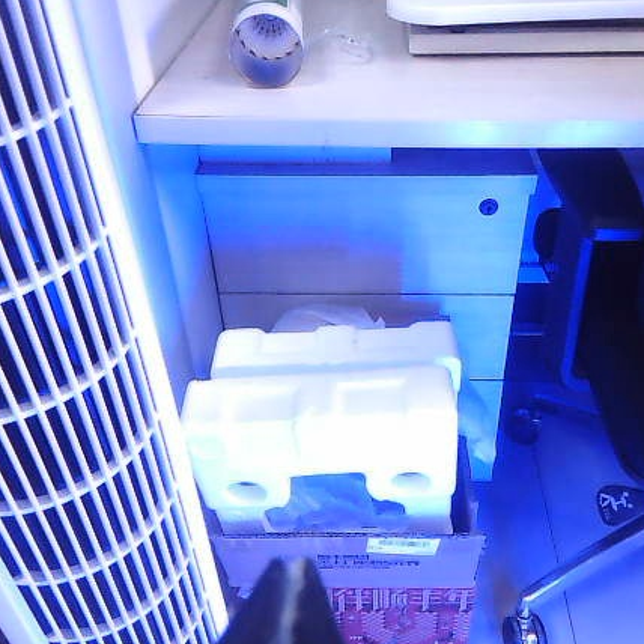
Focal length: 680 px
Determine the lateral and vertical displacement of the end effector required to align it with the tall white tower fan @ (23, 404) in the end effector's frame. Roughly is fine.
0.20 m to the left; 0.18 m down.
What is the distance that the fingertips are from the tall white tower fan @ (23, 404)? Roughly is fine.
0.37 m.
